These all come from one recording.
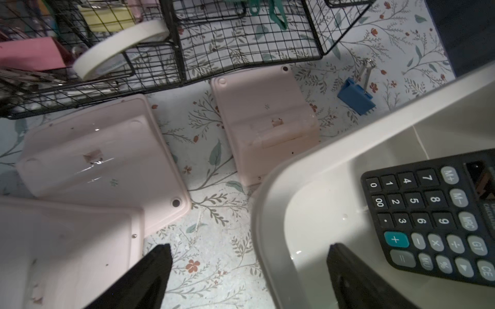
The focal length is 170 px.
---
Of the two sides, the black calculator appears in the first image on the right.
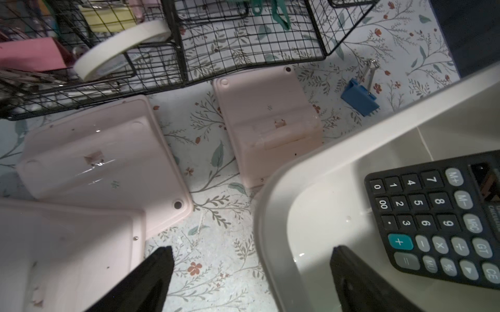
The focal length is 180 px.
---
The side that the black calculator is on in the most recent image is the right.
